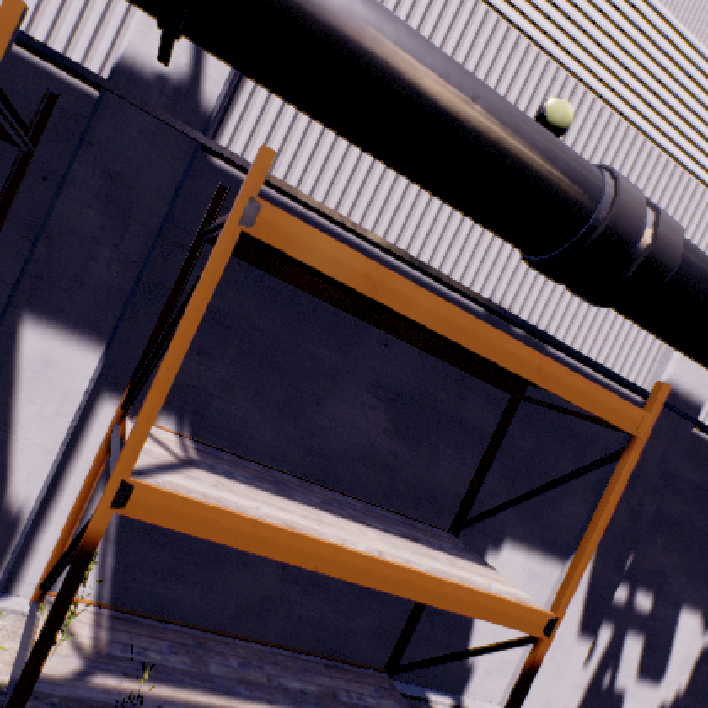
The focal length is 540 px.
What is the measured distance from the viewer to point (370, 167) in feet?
20.1

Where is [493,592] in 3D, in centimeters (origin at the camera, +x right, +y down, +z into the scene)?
(132, 232, 537)

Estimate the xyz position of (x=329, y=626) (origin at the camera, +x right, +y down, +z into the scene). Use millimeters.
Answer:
(-338, 3458, 6804)

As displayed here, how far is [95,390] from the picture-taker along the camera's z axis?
208 inches

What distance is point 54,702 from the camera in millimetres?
4080

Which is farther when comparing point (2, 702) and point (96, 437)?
point (96, 437)

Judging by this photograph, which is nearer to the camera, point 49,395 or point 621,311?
point 49,395

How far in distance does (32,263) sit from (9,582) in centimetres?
327

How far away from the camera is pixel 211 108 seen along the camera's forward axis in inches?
203

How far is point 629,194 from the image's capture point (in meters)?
5.52

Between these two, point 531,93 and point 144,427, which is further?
point 531,93

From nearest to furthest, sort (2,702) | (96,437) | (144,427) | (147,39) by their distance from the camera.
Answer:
(144,427)
(2,702)
(147,39)
(96,437)

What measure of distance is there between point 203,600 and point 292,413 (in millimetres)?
2404

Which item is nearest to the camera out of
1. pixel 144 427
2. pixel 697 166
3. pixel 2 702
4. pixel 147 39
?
pixel 144 427

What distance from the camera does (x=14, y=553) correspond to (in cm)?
501

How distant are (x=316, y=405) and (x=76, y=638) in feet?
11.0

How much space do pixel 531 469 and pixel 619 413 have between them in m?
2.47

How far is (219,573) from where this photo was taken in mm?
6111

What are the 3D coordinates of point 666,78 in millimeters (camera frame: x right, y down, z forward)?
(4085, -3639, 7615)

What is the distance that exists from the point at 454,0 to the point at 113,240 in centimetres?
463

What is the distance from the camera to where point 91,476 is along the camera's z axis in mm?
5332

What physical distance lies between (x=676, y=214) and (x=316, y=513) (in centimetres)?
664

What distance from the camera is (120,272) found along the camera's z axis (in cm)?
503
